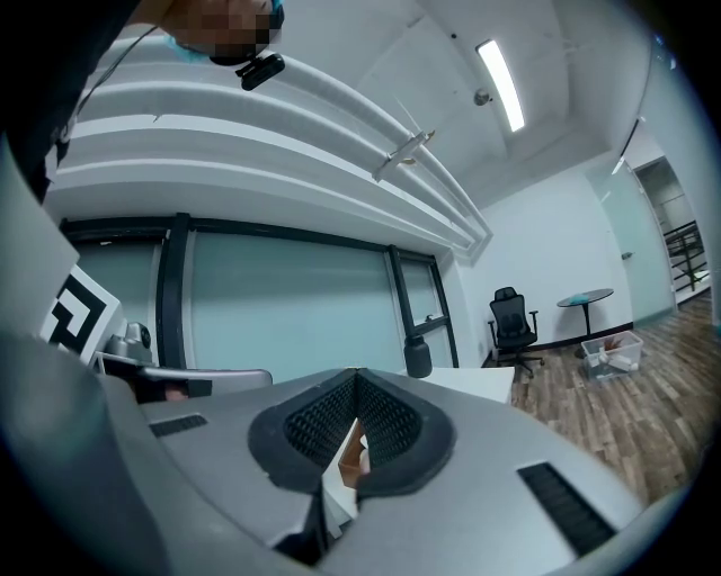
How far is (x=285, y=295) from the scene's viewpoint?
3.429 ft

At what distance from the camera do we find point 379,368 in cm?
132.7

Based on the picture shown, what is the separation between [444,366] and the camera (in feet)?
6.179

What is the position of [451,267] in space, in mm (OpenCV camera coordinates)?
(1222, -256, 2096)

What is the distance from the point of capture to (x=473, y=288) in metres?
2.379

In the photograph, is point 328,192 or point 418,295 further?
point 418,295

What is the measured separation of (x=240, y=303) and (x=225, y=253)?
31.9cm

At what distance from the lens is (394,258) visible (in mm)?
1680

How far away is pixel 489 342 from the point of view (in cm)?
232.8

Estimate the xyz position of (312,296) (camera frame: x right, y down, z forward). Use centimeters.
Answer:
(-32.2, 7.0, 115.8)

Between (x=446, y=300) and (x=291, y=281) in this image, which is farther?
(x=446, y=300)

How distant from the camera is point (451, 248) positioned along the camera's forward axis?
2106 millimetres

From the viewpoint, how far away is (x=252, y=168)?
2.413ft

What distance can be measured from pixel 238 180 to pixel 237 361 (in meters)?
0.945

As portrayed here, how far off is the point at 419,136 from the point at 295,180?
29.71 inches

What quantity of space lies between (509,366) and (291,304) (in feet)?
9.050

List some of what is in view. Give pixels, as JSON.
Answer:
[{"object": "container", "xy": [352, 457]}]

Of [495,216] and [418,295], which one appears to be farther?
[495,216]
